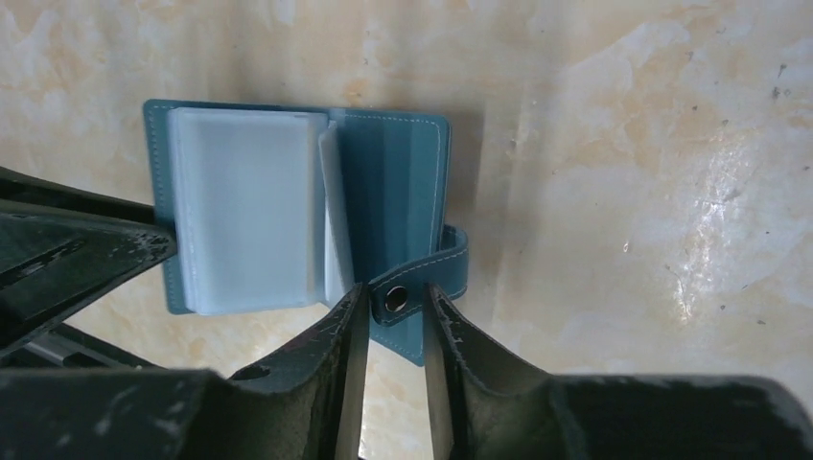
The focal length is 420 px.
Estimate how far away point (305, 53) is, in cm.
20.0
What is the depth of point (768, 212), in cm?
14.3
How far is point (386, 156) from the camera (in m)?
0.17
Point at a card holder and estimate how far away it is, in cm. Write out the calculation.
Pixel: (374, 196)
Endpoints: (167, 226), (466, 240)
Apparent size = sqrt((466 - 167)^2 + (240 - 226)^2) = 299 px
Physical size ≈ 13.5 cm
Distance = focal length * physical size / apparent size = 420 * 13.5 / 299 = 19.0 cm
